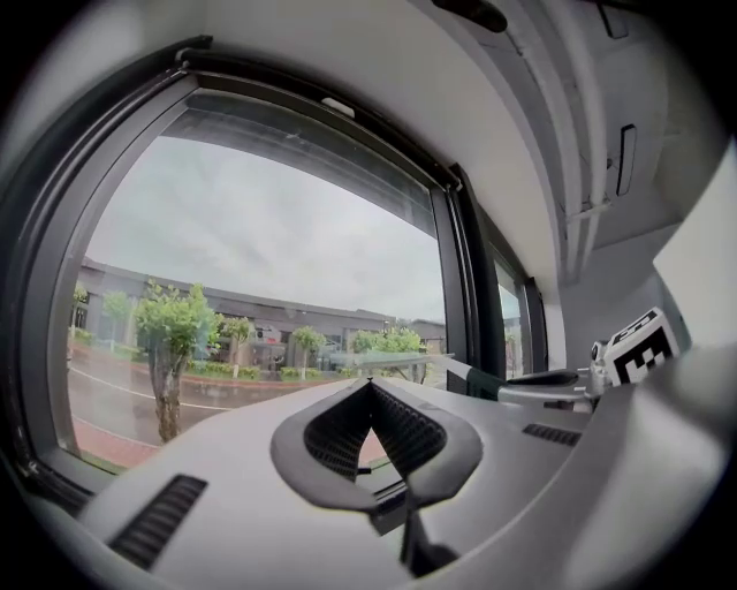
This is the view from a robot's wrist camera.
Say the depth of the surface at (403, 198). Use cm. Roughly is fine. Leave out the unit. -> 46
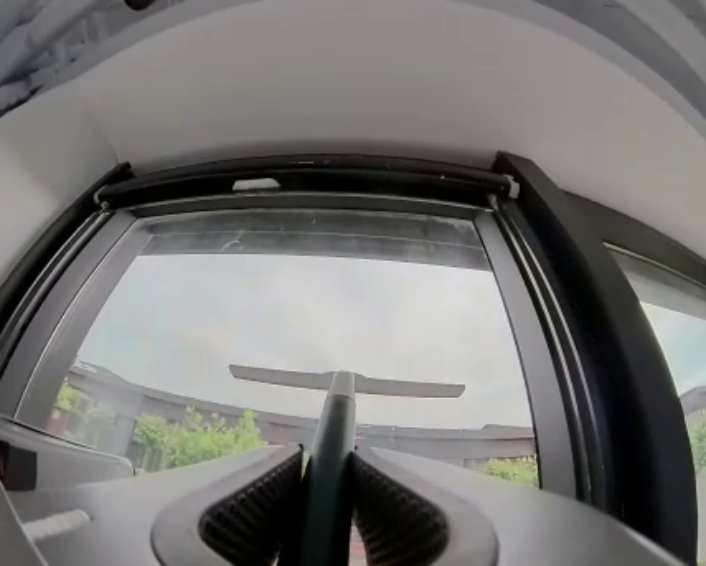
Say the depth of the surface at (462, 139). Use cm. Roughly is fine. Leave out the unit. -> 45
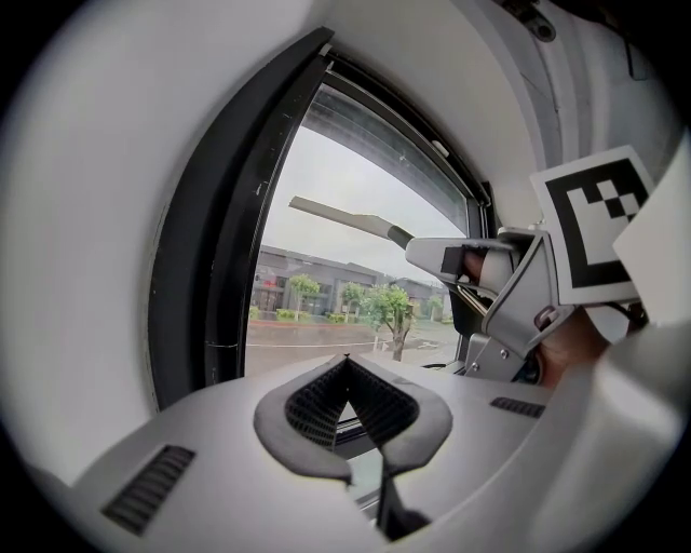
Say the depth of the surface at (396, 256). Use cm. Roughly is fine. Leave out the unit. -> 43
